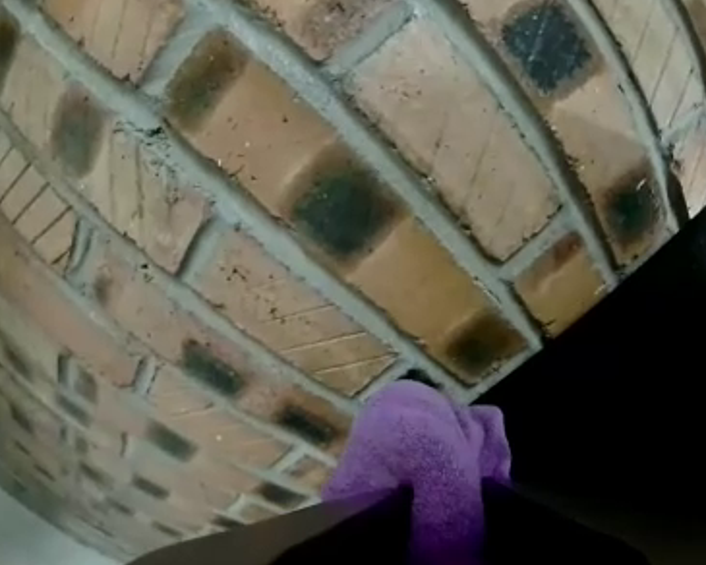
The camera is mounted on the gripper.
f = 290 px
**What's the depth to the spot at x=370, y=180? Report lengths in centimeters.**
13.0

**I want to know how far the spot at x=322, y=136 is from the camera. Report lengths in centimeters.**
12.5

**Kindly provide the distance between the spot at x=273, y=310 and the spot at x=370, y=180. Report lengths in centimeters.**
8.3

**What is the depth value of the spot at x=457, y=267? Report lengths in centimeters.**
14.2

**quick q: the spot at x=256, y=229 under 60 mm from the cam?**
no

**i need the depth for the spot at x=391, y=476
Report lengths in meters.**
0.088

